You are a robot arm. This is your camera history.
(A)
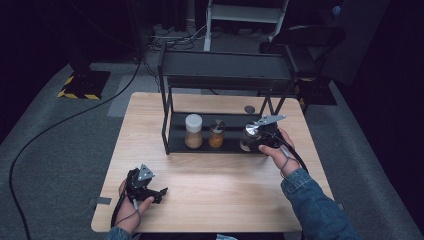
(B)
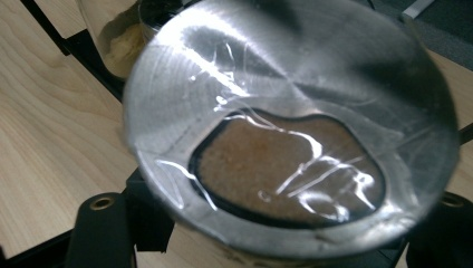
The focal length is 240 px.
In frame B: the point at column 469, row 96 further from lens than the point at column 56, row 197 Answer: Yes
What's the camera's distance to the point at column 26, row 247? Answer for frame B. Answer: 18.5 cm
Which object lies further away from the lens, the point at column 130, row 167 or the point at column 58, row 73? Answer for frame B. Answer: The point at column 58, row 73
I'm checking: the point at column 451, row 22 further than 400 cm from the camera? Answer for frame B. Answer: No
